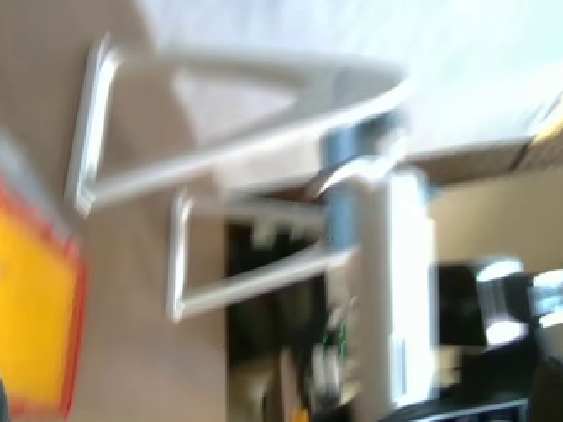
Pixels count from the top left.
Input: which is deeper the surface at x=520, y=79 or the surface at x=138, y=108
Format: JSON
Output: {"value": "surface at x=520, y=79"}
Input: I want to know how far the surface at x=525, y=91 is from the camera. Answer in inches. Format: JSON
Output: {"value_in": 39.3}
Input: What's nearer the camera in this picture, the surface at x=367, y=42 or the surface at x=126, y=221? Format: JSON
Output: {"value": "surface at x=126, y=221"}
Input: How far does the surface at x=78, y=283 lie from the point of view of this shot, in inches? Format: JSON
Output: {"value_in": 12.1}
